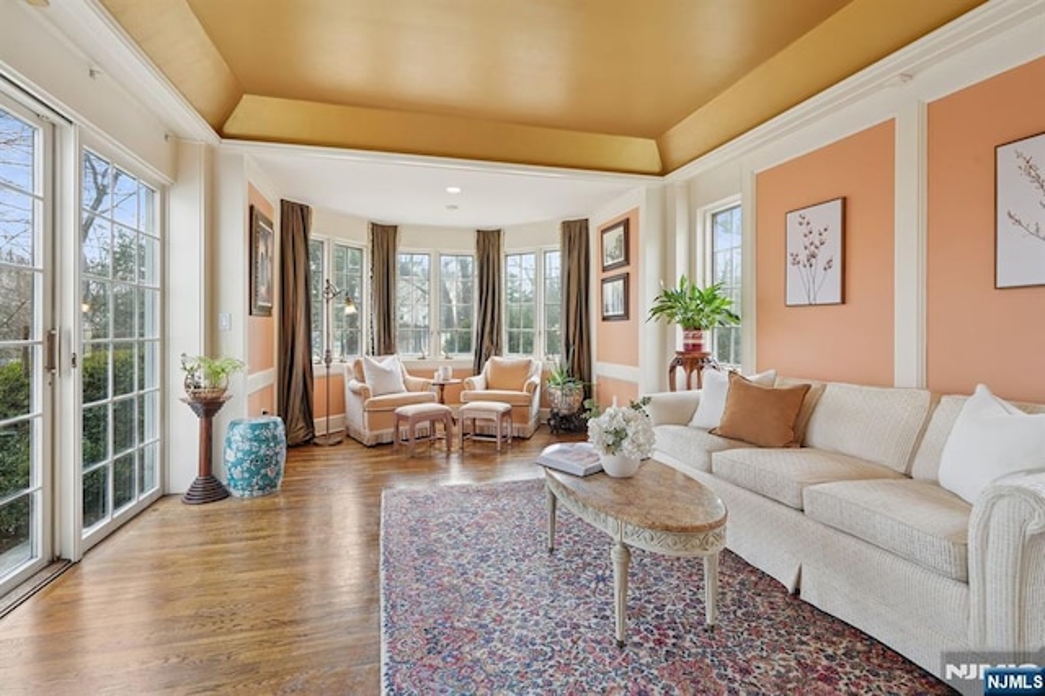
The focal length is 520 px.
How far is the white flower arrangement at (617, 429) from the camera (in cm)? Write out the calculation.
Opposite edges: (587, 433), (655, 433)
Physical size: about 30.3 cm
Size in the image = 655 - 587 = 68 px
Depth = focal length * physical size / size in the image = 520 * 30.3 / 68 = 231.7 cm
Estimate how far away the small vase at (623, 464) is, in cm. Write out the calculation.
Opposite edges: (600, 460), (641, 462)
Physical size: about 18.9 cm
Size in the image = sqrt((641 - 600)^2 + (462 - 460)^2) = 41 px
Depth = focal length * physical size / size in the image = 520 * 18.9 / 41 = 239.7 cm
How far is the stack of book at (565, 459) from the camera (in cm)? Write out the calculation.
Opposite edges: (536, 461), (600, 461)
Physical size: about 31.9 cm
Size in the image = 600 - 536 = 64 px
Depth = focal length * physical size / size in the image = 520 * 31.9 / 64 = 259.2 cm
